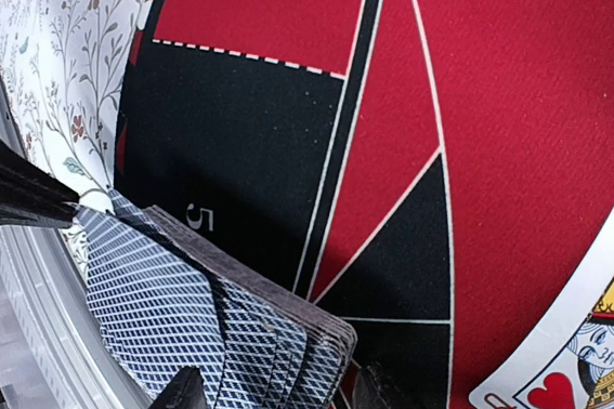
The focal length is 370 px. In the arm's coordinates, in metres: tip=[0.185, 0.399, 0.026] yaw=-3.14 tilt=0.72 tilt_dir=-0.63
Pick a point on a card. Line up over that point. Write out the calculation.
Card: pixel (552, 395)
Going straight down, the gripper lands at: (279, 382)
Gap right in the picture ≈ 0.072 m
Gap up in the picture ≈ 0.004 m
Picture right, in the arm's axes = (cos(yaw), sin(yaw)) = (cos(-3.14), sin(-3.14)) = (-1.000, -0.002)
Picture up, in the arm's axes = (-sin(yaw), cos(yaw)) = (0.002, -1.000)
Move = gap right · picture right + gap up · picture up = 0.072 · (-1.000, -0.002) + 0.004 · (0.002, -1.000) = (-0.072, -0.004) m
Target = tip + move = (0.185, 0.399) + (-0.072, -0.004) = (0.113, 0.395) m
Length of the move = √((-0.072)² + (-0.004)²) = 0.072 m
Lined up to begin with (within 0.02 m)? 0.072 ≥ 0.02, so no
